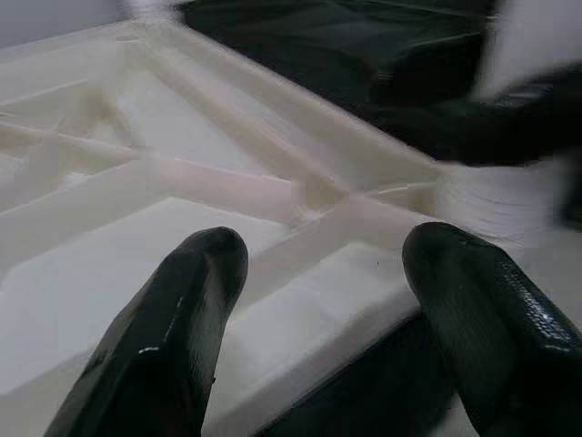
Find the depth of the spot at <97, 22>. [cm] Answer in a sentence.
The camera is separated from the spot at <97, 22> by 44.3 centimetres.

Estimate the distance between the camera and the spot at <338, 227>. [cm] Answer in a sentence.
The distance from the camera to the spot at <338, 227> is 19.1 centimetres.

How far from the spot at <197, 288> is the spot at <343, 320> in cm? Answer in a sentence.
As the crow flies, the spot at <343, 320> to the spot at <197, 288> is 10.2 centimetres.

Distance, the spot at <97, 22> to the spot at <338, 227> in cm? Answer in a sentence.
Taking depth into account, the spot at <97, 22> and the spot at <338, 227> are 43.8 centimetres apart.

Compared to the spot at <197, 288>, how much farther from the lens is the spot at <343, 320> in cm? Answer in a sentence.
The depth gap between the spot at <197, 288> and the farther spot at <343, 320> is 8.9 centimetres.

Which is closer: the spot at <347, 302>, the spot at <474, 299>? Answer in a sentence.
Checking the spot at <347, 302> against the spot at <474, 299>, the one with less depth is the spot at <474, 299>.

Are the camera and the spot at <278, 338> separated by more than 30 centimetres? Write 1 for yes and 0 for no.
0

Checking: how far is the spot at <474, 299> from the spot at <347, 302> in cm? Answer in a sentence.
The 3D distance between the spot at <474, 299> and the spot at <347, 302> comes to 9.6 centimetres.

